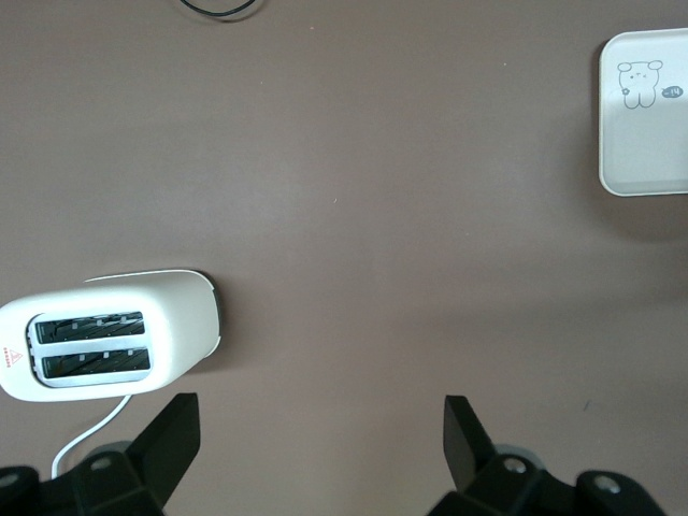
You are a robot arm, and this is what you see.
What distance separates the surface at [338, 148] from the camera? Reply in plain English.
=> Looks like 599mm.
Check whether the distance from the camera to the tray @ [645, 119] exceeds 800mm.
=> Nope
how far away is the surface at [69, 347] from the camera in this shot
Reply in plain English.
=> 495mm or so.
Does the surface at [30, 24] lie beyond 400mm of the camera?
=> Yep
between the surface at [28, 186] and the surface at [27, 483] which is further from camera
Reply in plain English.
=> The surface at [28, 186], I'd say.
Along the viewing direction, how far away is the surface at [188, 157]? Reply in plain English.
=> I'd say 608mm.
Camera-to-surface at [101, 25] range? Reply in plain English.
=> 597mm, roughly.
